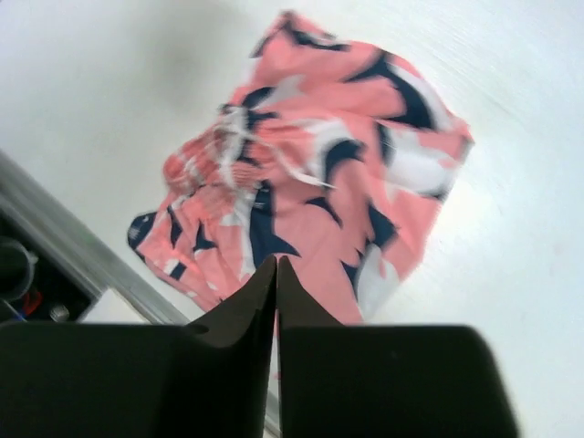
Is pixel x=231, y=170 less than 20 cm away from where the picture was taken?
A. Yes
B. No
B.
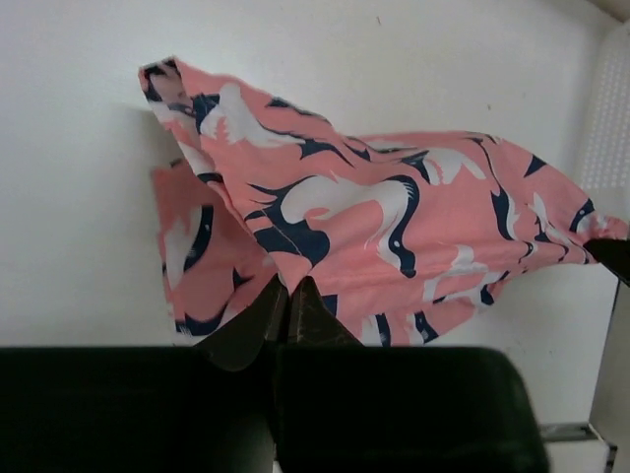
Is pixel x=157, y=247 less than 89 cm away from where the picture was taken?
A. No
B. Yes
B.
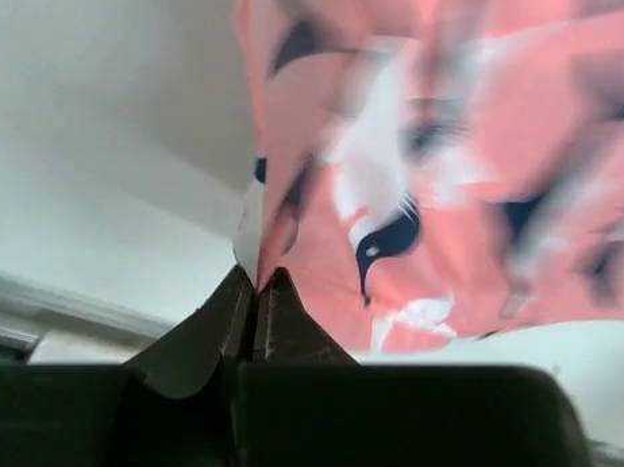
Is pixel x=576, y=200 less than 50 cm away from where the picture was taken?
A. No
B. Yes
B.
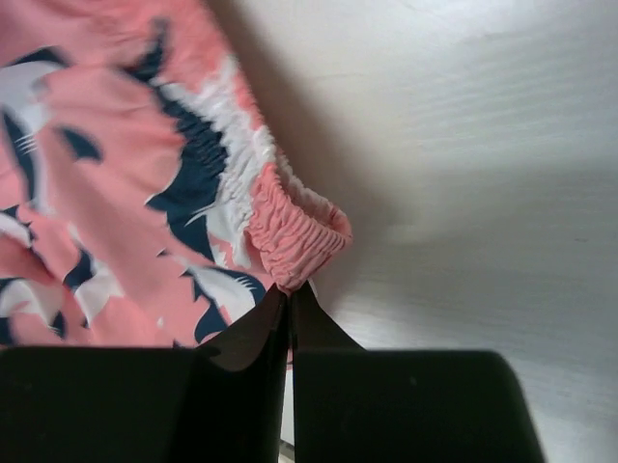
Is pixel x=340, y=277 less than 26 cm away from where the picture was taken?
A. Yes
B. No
A.
